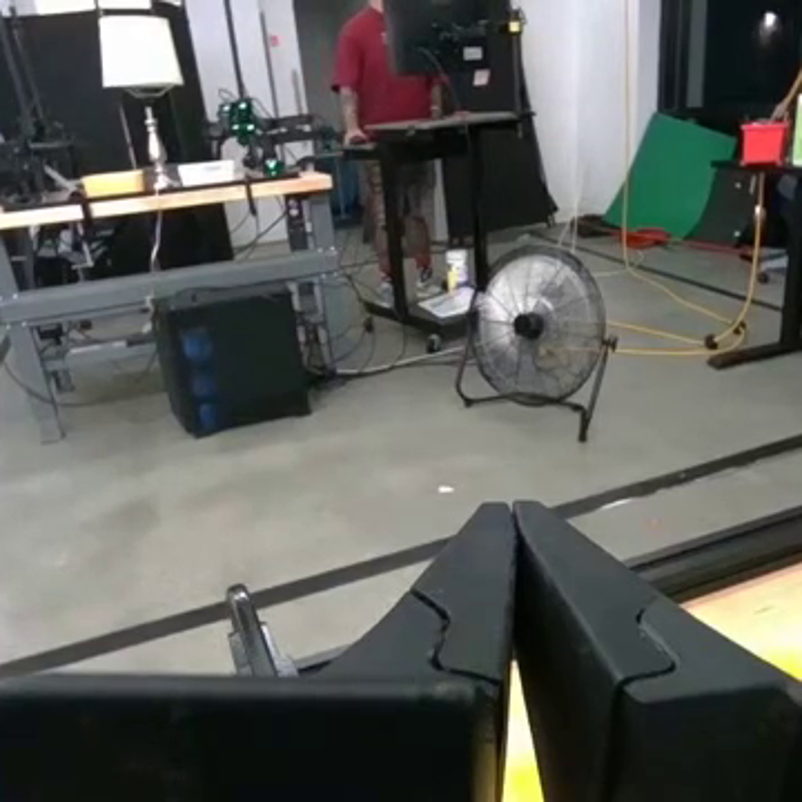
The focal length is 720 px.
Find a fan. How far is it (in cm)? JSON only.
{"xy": [538, 344], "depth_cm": 232.9}
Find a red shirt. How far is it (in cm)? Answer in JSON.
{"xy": [395, 96], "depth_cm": 308.3}
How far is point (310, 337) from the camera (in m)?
2.916
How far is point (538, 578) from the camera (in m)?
0.082
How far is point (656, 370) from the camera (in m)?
2.754
